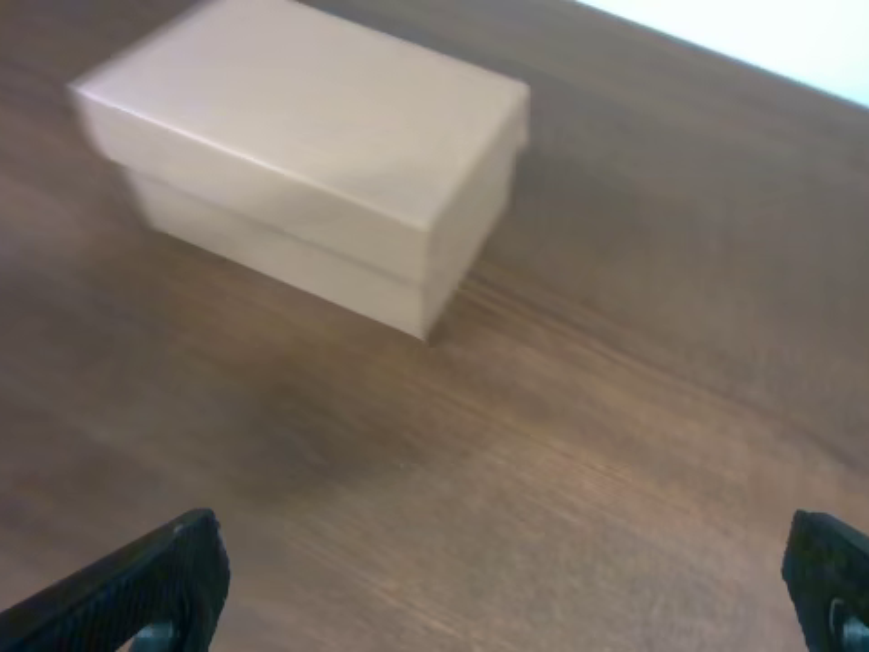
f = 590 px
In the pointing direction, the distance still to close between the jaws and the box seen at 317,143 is 0.233 m.
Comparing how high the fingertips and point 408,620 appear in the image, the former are higher.
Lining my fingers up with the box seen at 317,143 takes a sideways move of 0.099 m to the left.
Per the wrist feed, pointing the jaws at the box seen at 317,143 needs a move up.
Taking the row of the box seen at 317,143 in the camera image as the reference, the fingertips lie below it.
